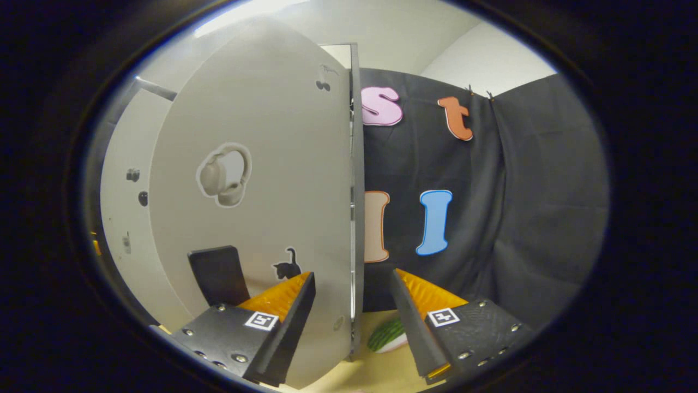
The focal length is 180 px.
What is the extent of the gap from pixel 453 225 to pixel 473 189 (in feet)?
0.70

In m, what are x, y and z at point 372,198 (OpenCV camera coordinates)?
(0.085, -0.007, 0.649)

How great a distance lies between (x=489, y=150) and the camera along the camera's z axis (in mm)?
641

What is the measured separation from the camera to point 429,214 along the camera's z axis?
0.67 metres

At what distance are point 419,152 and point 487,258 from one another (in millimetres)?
738

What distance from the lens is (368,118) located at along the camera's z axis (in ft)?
2.07

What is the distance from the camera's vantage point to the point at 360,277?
287 mm

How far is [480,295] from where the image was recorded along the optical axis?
0.67 metres

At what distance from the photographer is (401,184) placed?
2.140 feet

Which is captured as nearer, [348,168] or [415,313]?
[415,313]

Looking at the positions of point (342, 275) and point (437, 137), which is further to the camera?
point (437, 137)

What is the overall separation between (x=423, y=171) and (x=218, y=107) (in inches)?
27.32

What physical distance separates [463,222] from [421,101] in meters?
0.66

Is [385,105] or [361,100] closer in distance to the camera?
[361,100]

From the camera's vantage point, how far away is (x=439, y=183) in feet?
2.16

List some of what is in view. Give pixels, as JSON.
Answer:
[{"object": "black handle", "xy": [218, 275]}]

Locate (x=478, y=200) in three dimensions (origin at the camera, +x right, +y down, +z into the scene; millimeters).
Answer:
(603, -4, 660)

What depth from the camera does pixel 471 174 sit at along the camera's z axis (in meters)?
0.66
